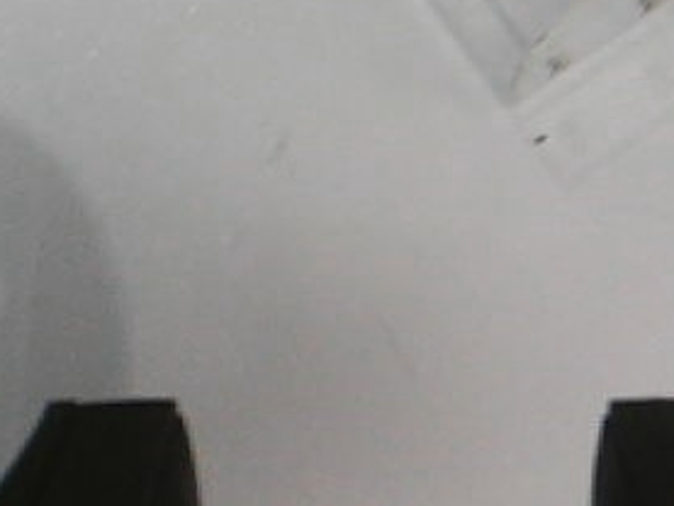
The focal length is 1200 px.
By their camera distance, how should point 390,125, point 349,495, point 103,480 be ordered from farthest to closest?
point 390,125 > point 349,495 > point 103,480

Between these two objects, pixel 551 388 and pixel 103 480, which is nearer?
pixel 103 480

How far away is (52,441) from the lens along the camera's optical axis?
107mm

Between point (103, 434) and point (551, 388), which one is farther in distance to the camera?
point (551, 388)

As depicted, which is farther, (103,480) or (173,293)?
(173,293)

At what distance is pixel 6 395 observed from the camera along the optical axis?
1.003ft

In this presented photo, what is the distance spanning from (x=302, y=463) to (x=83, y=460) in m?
0.202

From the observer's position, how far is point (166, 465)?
0.343ft

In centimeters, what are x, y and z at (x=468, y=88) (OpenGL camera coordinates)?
(3.6, 4.5, -32.7)

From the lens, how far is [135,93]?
1.065 feet

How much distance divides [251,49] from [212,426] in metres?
0.102

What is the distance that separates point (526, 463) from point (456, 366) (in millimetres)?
30

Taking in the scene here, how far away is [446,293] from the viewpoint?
31.4 centimetres

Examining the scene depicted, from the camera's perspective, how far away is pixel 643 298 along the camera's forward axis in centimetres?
31.4

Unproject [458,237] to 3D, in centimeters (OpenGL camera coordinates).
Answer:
(3.2, 0.4, -31.7)

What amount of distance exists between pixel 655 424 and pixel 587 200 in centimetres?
21.7

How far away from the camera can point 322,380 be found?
0.308 meters

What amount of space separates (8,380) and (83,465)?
0.698 ft

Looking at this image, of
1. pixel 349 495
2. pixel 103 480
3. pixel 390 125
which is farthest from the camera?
pixel 390 125

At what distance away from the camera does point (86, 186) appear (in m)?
0.318

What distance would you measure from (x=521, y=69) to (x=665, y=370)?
89mm

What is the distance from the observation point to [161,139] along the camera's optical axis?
1.056 feet

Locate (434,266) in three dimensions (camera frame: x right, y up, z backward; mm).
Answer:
(26, -3, -315)
